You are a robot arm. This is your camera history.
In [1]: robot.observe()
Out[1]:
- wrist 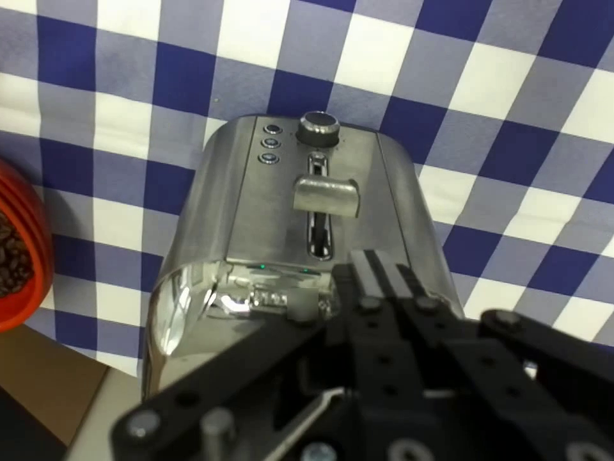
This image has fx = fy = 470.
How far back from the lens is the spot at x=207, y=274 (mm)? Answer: 191
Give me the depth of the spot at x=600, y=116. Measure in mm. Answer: 324
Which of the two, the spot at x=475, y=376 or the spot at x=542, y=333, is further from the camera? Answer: spot at x=542, y=333
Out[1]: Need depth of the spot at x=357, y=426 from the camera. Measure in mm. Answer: 86
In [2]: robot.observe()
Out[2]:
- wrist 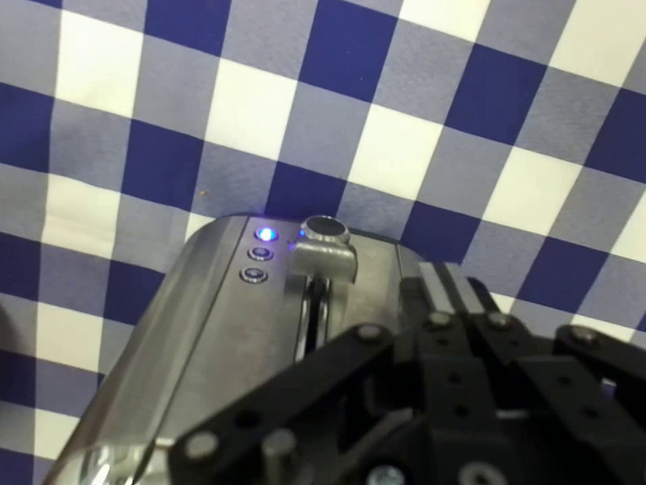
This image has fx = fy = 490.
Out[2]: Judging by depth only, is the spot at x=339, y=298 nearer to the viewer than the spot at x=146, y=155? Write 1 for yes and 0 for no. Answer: 1
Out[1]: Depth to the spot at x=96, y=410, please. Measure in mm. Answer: 909
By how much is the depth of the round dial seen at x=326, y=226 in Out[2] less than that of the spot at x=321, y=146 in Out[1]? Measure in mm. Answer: 43
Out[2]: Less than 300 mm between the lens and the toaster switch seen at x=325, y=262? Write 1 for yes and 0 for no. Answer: 1
